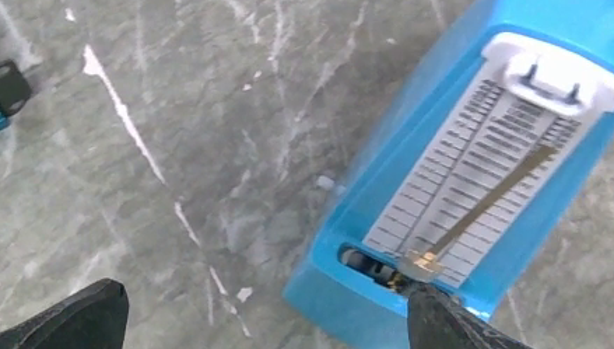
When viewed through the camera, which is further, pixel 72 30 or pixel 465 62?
pixel 72 30

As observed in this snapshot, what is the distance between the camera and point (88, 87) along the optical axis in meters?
0.349

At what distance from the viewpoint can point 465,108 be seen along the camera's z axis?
0.541ft

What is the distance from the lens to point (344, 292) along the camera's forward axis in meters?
0.256

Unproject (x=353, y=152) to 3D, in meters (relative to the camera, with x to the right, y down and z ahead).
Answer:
(0.026, -0.012, 0.346)

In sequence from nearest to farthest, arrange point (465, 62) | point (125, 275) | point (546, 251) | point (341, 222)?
1. point (465, 62)
2. point (341, 222)
3. point (125, 275)
4. point (546, 251)

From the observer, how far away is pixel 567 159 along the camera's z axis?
0.165 meters

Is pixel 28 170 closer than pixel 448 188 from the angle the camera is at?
No

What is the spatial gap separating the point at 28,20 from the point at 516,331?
33.0 centimetres

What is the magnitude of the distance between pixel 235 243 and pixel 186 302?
0.040 m

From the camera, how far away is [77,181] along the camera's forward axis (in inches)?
12.85

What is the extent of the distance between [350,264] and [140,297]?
0.117m

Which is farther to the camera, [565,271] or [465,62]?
[565,271]

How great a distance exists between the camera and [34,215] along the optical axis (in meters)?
0.317

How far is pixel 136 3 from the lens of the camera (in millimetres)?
374

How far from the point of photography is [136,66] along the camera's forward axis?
1.170ft

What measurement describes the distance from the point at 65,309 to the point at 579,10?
0.428 feet

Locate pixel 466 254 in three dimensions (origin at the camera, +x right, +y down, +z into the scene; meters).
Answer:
(0.056, 0.028, 0.214)

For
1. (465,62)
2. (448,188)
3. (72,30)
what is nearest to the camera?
(465,62)

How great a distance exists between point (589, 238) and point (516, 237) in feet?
0.528

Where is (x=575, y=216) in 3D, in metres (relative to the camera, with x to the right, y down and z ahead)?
(0.150, 0.024, 0.340)

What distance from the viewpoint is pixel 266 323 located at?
304 mm
